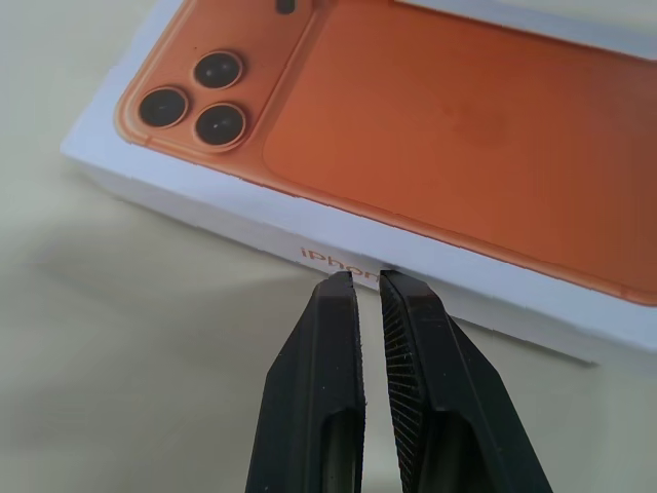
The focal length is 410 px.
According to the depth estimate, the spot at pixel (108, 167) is 10.3 cm from the camera.
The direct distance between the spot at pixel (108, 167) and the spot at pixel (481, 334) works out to 10.9 cm.
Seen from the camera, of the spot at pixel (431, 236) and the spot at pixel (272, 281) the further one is the spot at pixel (272, 281).
